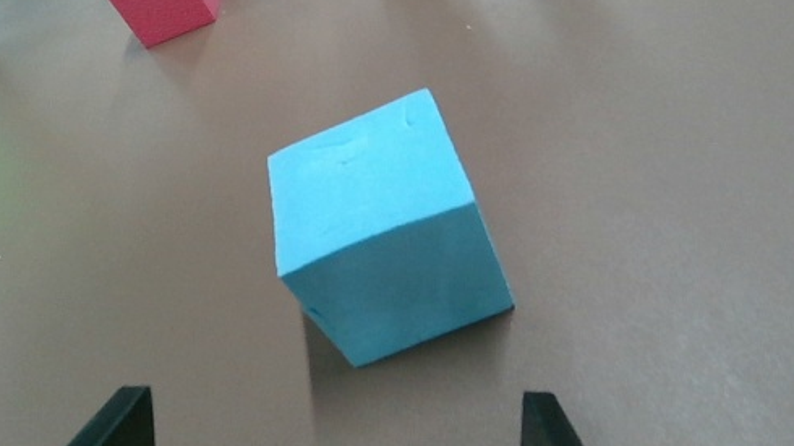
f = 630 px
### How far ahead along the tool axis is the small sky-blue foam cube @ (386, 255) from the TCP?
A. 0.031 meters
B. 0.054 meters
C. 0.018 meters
A.

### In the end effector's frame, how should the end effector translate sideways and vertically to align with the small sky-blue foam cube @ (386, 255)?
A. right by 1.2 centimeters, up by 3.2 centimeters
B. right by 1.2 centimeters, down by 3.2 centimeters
A.

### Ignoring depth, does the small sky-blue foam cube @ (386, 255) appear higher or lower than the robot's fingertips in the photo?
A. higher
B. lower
A.

